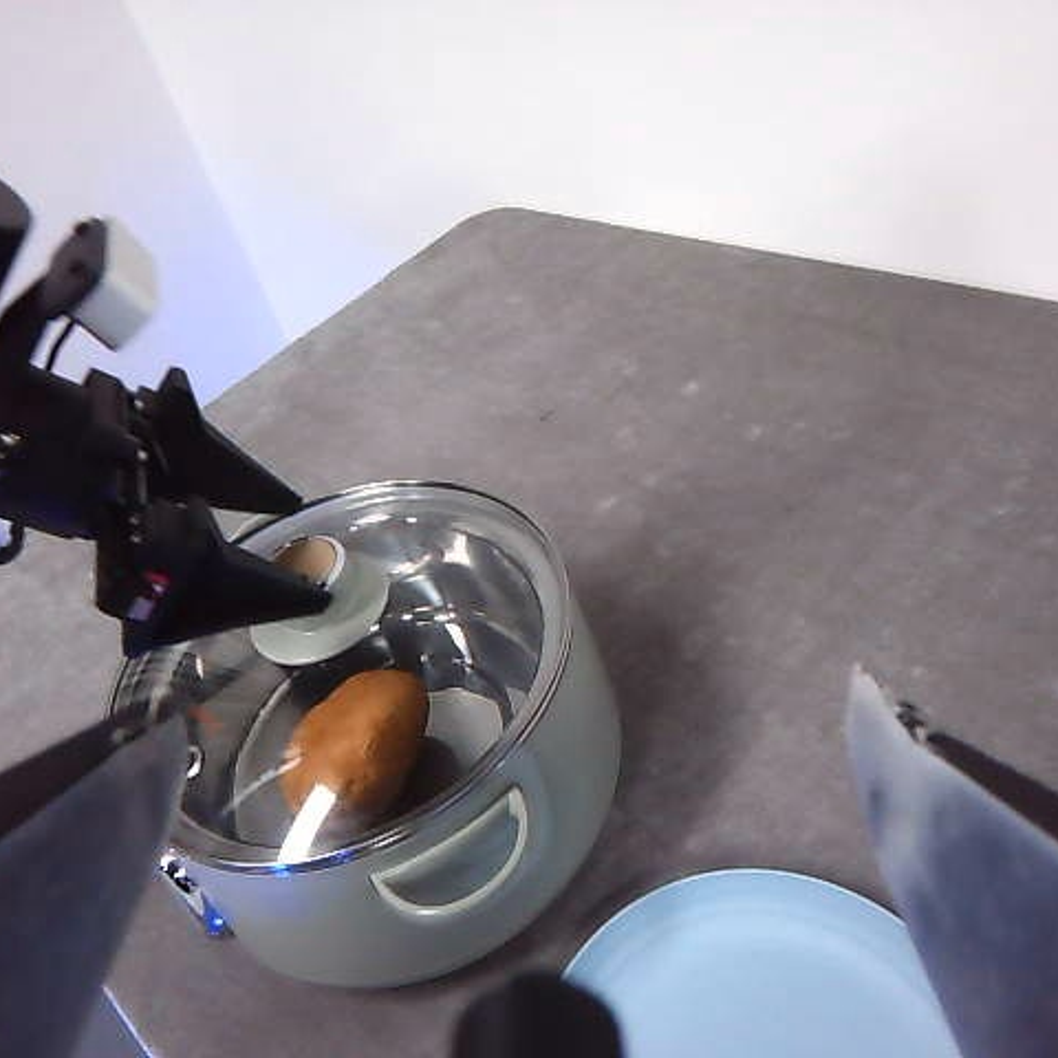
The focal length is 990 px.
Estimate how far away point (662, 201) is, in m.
0.963
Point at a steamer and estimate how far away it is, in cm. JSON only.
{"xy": [463, 884], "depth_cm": 43.5}
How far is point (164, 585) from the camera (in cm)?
40.0
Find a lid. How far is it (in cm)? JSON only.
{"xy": [450, 583], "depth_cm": 58.0}
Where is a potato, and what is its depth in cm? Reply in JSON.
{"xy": [355, 739], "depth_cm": 49.3}
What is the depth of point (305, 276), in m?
1.531
